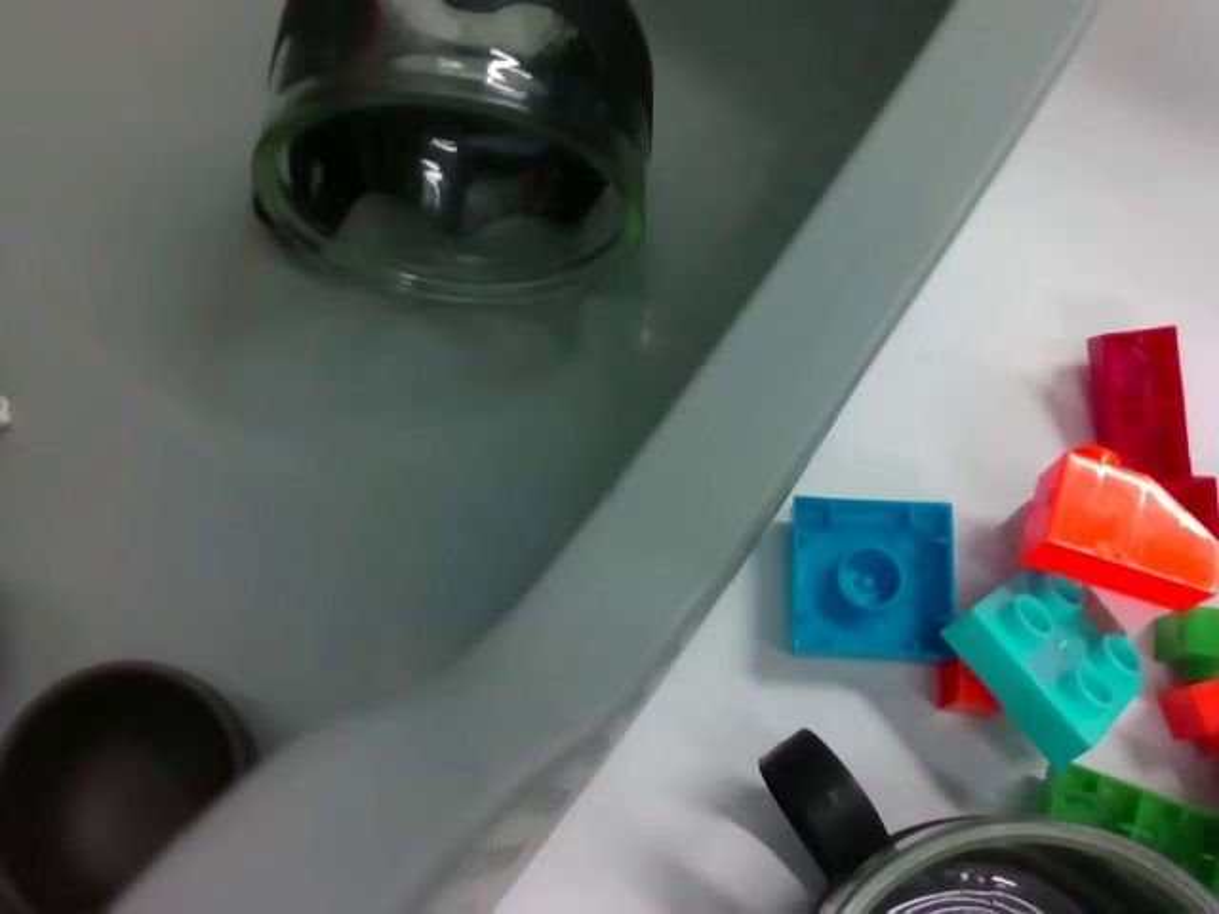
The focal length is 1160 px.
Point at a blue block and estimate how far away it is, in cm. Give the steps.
Pixel: (873, 579)
Edges: (792, 576), (954, 583)
Apparent size = sqrt((954 - 792)^2 + (583 - 576)^2) = 162 px
True size ≈ 3.2 cm
Depth = focal length * true size / apparent size = 1160 * 3.2 / 162 = 22.9 cm
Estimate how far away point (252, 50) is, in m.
0.284
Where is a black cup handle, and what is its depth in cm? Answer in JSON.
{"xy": [823, 800], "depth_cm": 19.3}
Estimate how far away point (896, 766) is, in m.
0.230
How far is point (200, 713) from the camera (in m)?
0.214
